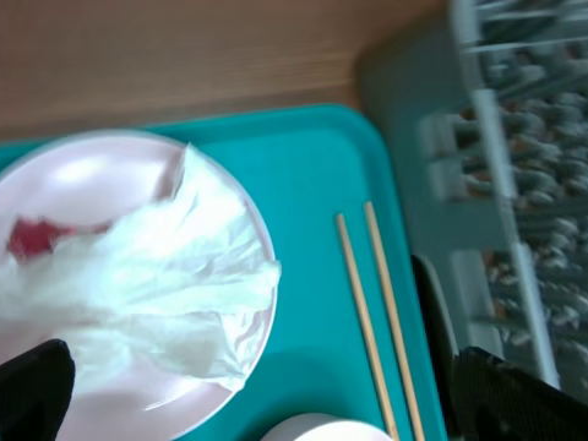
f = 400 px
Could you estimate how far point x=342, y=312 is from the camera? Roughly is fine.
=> approximately 30 centimetres
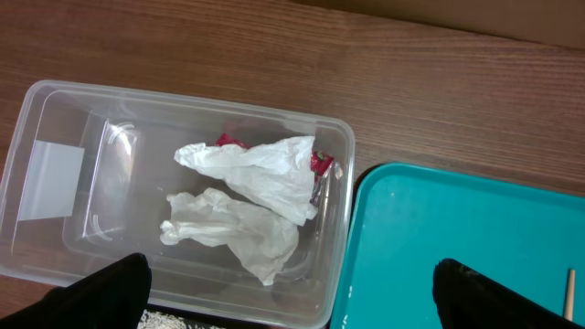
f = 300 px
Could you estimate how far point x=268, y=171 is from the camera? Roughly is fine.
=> approximately 32 centimetres
